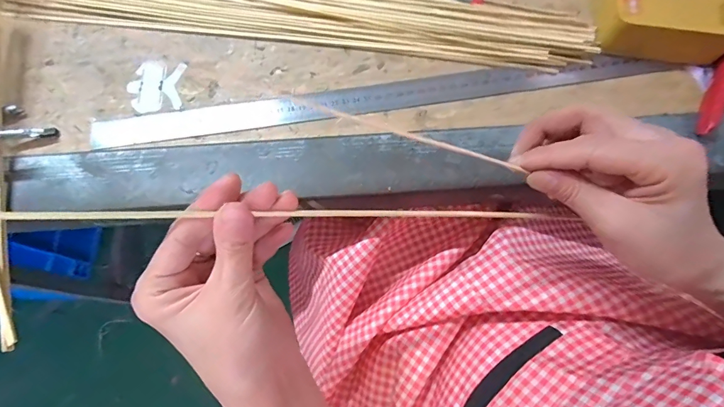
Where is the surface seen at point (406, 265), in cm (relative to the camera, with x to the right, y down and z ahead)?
(4.9, 6.7, 42.3)

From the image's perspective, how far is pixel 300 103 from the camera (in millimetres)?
355

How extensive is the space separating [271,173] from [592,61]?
12.03 inches

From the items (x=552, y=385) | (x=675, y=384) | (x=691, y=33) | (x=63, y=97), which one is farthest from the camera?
(x=63, y=97)

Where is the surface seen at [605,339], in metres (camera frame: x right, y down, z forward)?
(0.194, 0.108, 0.310)

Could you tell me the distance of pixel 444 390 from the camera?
34.6 cm

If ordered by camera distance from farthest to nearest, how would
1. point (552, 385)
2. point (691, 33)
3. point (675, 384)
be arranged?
point (691, 33) → point (552, 385) → point (675, 384)

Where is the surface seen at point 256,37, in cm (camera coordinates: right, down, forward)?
(-10.3, -16.2, 38.0)

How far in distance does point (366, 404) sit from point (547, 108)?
333 mm

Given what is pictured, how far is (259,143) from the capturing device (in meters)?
0.34

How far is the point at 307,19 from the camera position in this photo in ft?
1.25

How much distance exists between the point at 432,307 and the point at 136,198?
0.894 ft

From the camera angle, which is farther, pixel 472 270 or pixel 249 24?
pixel 249 24

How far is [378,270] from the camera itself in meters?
0.43

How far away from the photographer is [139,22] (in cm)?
38.8

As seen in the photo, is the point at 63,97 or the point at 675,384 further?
the point at 63,97

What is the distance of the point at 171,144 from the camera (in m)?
0.34

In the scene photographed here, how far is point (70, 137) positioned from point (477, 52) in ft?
1.24

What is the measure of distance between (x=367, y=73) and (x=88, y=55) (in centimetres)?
27.2

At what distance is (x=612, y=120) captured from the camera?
22.1cm

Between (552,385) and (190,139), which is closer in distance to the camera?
(552,385)

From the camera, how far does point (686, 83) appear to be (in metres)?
0.35

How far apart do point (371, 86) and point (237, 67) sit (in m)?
0.13
